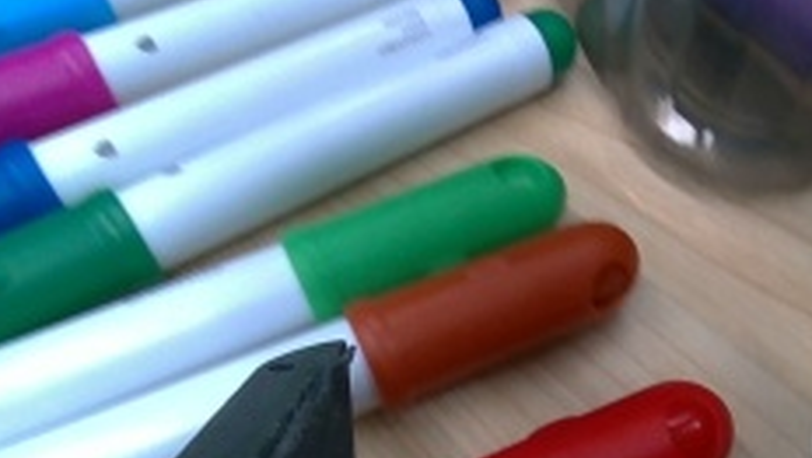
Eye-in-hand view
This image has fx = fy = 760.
What's the span of the orange cap at (467, 319) along its longest direction (cm)? Number only.
4.5

Please tell me the depth of the orange cap at (467, 319) as seen from the camera. I need it in cm. Number only.
11.3

Could a parallel gripper set to 3 cm close around the orange cap at (467, 319)?
Yes.

